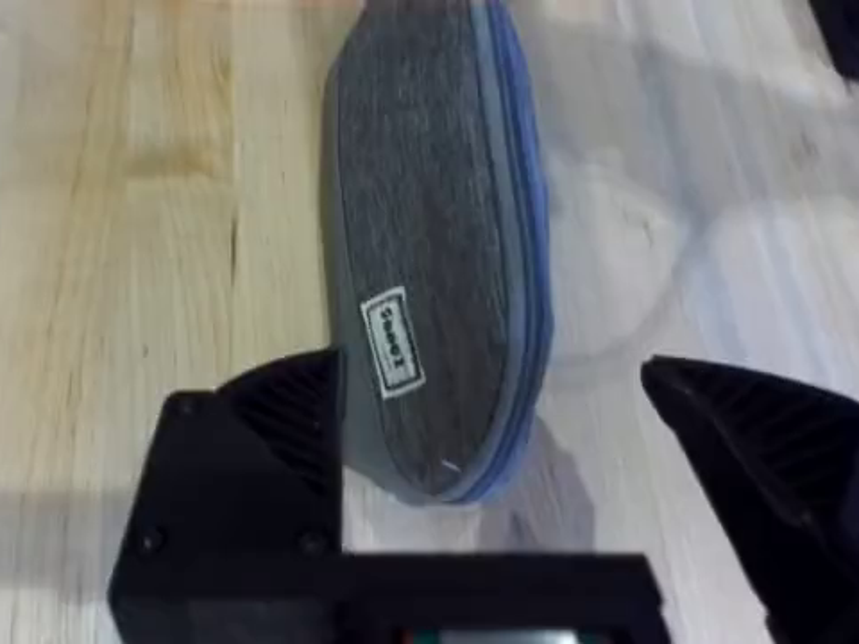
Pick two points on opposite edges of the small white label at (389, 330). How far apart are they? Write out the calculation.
Real size ~ 3.9 cm
Opposite edges: (381, 294), (404, 393)
Size in the image = sqrt((404 - 381)**2 + (393 - 294)**2) = 102 px
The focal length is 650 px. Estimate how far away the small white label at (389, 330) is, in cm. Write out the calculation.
Distance = focal length * real size / size in the image = 650 * 3.9 / 102 = 24.9 cm
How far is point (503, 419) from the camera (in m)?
0.208
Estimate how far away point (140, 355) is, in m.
0.257
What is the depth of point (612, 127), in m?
0.358
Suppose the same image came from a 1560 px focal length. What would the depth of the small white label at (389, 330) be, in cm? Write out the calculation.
Distance = focal length * real size / size in the image = 1560 * 3.9 / 102 = 59.6 cm
